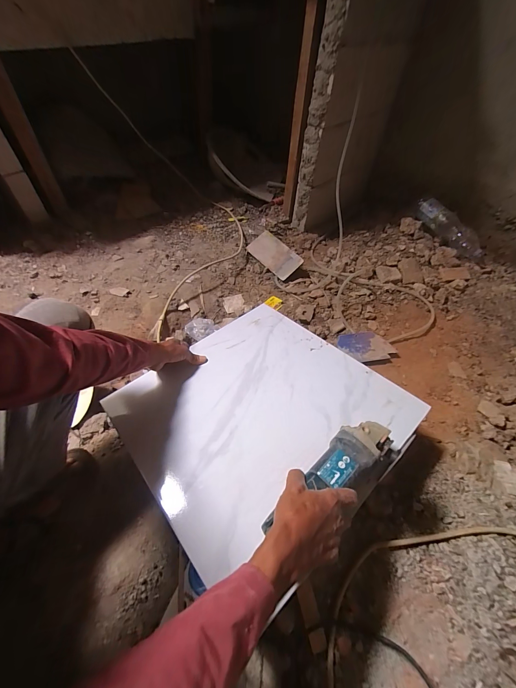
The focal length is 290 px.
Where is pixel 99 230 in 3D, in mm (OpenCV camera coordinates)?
(-697, -499, 1220)

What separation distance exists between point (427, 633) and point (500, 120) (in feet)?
4.957

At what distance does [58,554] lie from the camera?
51.6 centimetres

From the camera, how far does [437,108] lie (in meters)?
1.110

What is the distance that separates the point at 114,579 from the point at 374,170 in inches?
63.91

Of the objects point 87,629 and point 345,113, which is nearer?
point 87,629

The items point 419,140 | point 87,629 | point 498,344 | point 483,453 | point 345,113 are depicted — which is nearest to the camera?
point 87,629

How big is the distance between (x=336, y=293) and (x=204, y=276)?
48.3 centimetres

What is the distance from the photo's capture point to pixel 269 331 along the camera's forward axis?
77.3 centimetres

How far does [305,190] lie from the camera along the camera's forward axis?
1.182 m

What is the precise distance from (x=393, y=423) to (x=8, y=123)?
1549mm

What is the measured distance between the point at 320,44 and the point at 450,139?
65.5 centimetres

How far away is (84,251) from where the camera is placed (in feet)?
3.609

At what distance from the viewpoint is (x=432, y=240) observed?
1196mm

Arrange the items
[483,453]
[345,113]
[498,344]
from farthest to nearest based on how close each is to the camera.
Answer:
[345,113] → [498,344] → [483,453]

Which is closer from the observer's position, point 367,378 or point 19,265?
point 367,378

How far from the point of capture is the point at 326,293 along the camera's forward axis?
3.382 ft

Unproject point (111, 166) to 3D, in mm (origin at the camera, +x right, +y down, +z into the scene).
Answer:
(-728, -885, 1374)

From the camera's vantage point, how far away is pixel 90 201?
1249 mm

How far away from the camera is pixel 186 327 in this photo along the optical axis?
2.917 feet

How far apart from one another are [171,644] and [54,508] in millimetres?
402

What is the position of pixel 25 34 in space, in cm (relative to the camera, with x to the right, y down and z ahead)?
(-73.7, -98.0, 85.2)

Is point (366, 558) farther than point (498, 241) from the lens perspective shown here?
No
